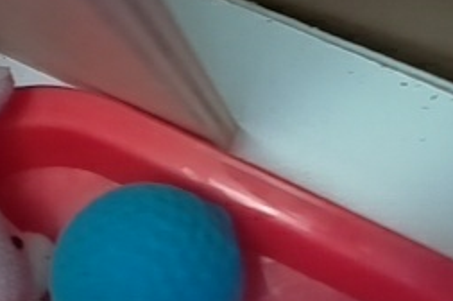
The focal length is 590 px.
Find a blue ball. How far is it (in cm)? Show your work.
Position in the image: (147, 262)
Edge pixels: (52, 279), (242, 279)
Span in the image = 242 - 52 = 190 px
Physical span ≈ 4.1 cm
Depth = focal length * physical span / span in the image = 590 * 4.1 / 190 = 12.7 cm
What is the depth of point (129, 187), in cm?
13.4
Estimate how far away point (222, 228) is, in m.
0.13
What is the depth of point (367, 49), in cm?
16.5
